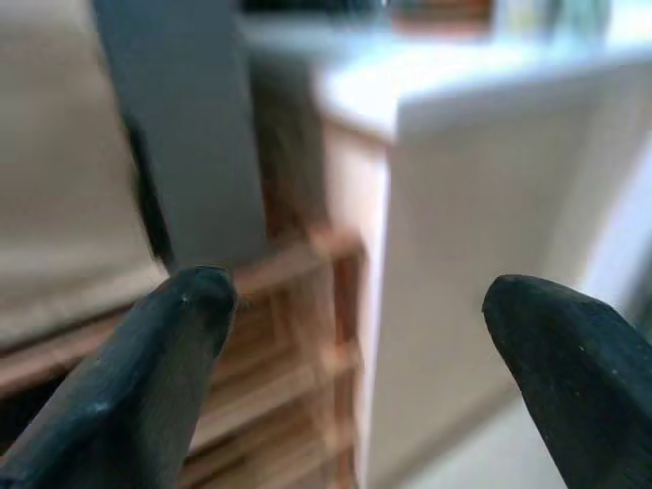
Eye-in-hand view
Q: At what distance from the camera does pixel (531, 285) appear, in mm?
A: That's 87 mm.
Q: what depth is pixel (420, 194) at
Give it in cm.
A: It's roughly 43.4 cm from the lens.
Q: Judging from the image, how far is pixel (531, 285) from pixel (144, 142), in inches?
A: approx 10.9 in
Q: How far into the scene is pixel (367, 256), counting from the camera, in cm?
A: 46.3 cm or so.
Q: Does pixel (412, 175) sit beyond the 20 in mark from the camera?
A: No.
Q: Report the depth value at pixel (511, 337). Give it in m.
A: Depth: 0.090 m.
